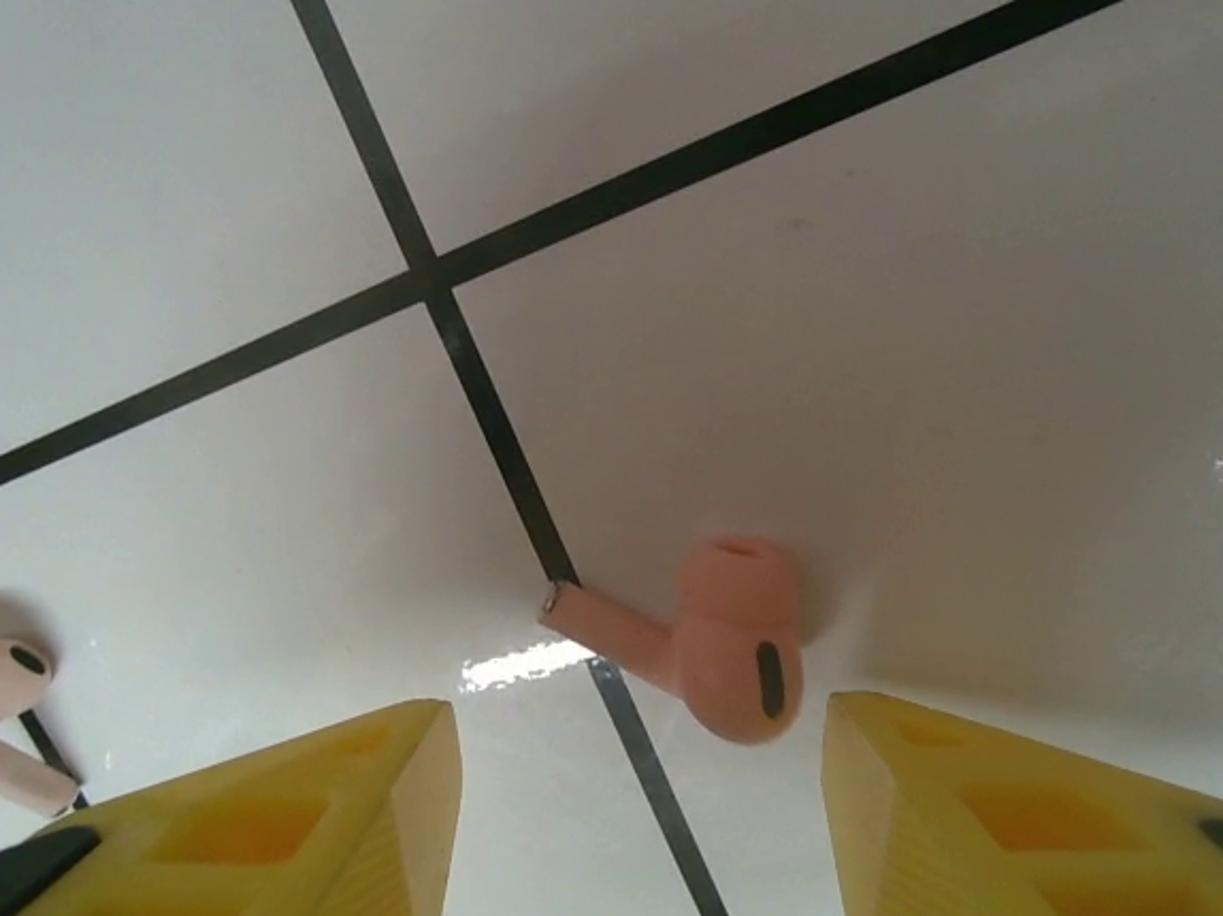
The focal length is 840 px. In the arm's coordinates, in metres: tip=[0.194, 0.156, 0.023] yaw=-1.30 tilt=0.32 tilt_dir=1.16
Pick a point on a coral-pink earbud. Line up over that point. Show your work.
Coral-pink earbud: pixel (729, 659)
Going straight down, the gripper lands at: (663, 679)
Offset right in the picture ≈ 0.008 m
Offset up in the picture ≈ 0.006 m
Picture right, in the arm's axes = (cos(yaw), sin(yaw)) = (cos(-1.30), sin(-1.30)) = (0.267, -0.964)
Picture up, in the arm's axes = (-sin(yaw), cos(yaw)) = (0.964, 0.267)
Move = offset right × picture right + offset up × picture up = 0.008 × (0.267, -0.964) + 0.006 × (0.964, 0.267) = (0.008, -0.006) m
Goal = tip + move = (0.194, 0.156) + (0.008, -0.006) = (0.202, 0.150) m
Length of the move = √(0.008² + (-0.006)²) = 0.010 m
Lined up before the move (within 0.02 m)? 0.010 < 0.02, so yes
